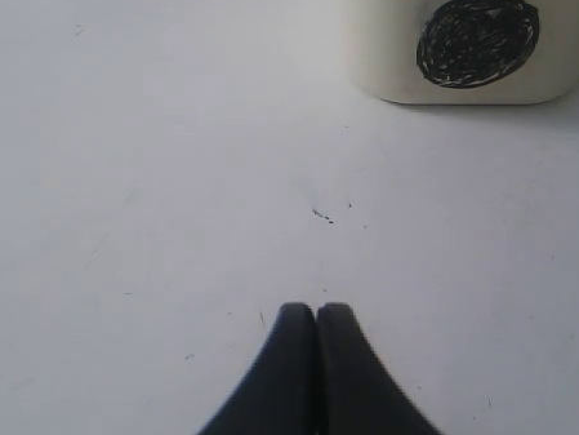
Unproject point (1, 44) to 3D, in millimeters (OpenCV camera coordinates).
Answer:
(-186, -112, 415)

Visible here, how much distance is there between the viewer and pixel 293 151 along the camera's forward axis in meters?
0.339

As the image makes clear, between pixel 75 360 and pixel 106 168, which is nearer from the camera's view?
pixel 75 360

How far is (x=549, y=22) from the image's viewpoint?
313mm

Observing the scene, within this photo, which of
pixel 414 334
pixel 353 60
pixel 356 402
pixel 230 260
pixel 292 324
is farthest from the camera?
pixel 353 60

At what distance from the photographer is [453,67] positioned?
331mm

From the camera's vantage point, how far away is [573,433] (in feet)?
0.739

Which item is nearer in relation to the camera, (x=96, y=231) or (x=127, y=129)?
(x=96, y=231)

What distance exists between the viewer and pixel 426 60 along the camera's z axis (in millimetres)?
327

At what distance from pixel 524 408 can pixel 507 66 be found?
183 mm

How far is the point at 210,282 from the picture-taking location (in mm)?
272

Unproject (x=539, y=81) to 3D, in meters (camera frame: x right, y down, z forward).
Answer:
(0.140, -0.076, 0.349)

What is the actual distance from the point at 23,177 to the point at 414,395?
0.702 ft

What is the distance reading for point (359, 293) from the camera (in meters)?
0.269

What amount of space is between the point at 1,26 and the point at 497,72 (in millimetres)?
326

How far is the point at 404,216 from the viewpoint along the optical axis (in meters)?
0.304

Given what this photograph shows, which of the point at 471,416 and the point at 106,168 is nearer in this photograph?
the point at 471,416

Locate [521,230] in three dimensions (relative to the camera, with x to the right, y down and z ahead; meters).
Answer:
(0.110, 0.006, 0.299)

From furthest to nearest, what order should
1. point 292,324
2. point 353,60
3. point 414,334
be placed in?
point 353,60 → point 414,334 → point 292,324

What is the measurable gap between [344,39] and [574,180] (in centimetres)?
14.5

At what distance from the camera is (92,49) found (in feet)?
1.353

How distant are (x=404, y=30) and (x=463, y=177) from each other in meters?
0.081

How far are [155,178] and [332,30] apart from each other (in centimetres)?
18.9
